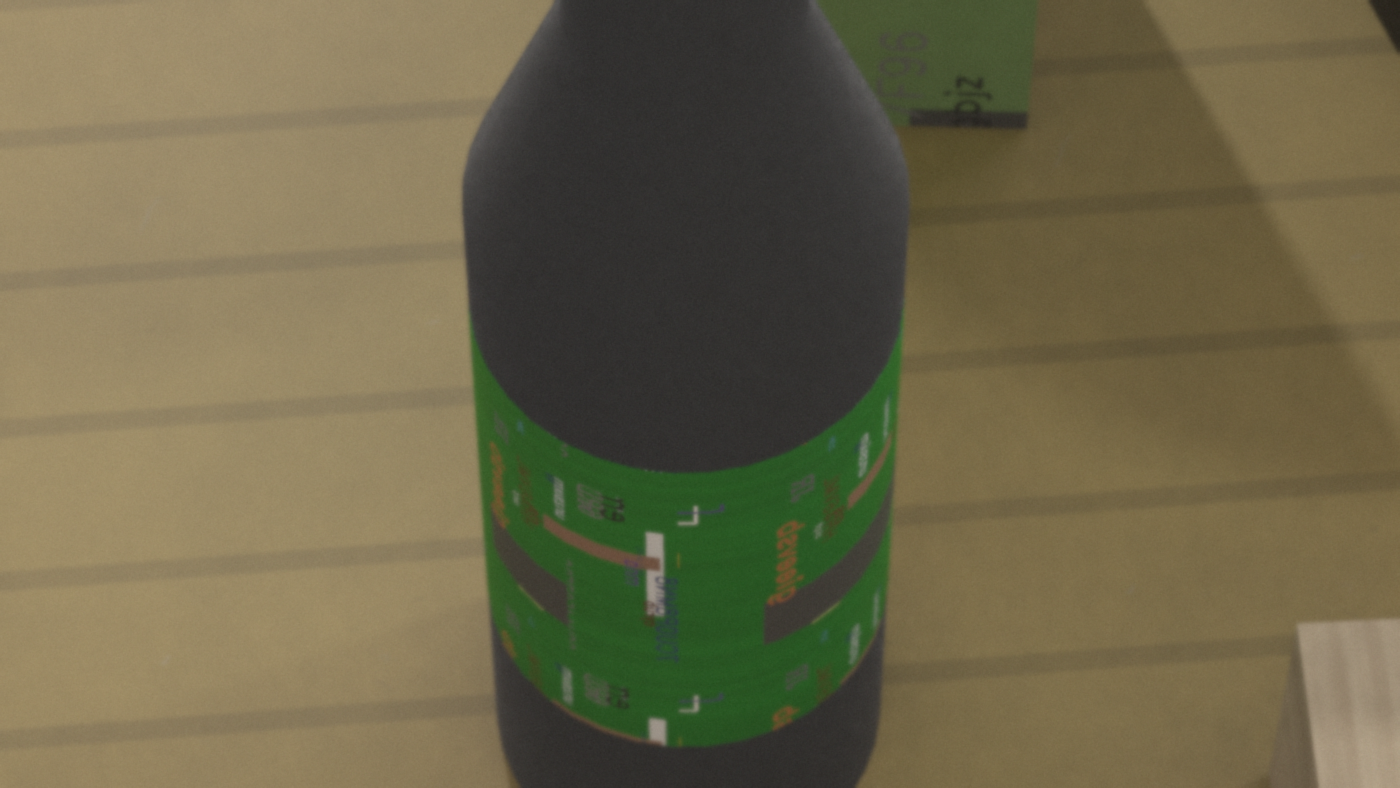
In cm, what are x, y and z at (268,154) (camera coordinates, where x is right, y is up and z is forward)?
(-7.2, 4.0, 86.7)

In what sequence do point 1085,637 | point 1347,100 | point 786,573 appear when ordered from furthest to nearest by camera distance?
1. point 1347,100
2. point 1085,637
3. point 786,573

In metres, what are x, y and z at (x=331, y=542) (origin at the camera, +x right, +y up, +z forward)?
(-0.059, -0.024, 0.825)

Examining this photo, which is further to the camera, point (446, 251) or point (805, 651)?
point (446, 251)

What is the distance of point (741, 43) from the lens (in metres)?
0.64

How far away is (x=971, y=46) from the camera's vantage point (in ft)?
2.79

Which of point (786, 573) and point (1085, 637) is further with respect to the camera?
point (1085, 637)

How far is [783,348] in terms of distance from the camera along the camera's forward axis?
0.68 m

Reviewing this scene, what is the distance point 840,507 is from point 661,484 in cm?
3.3

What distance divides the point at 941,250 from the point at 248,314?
114 mm

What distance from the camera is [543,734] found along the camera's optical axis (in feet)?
2.54

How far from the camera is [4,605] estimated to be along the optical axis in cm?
81.9

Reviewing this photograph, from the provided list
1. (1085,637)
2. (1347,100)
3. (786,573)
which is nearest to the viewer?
(786,573)

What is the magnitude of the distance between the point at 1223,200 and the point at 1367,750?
0.14 meters

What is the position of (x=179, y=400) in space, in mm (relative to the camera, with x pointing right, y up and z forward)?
(-84, -1, 840)

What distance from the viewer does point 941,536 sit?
826 millimetres

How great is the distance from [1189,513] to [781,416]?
0.15 m

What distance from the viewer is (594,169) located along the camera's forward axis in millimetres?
661

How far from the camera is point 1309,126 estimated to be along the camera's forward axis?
0.87 meters

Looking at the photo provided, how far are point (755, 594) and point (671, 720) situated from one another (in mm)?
35

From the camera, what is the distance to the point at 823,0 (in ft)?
2.76

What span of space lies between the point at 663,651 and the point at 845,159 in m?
0.10
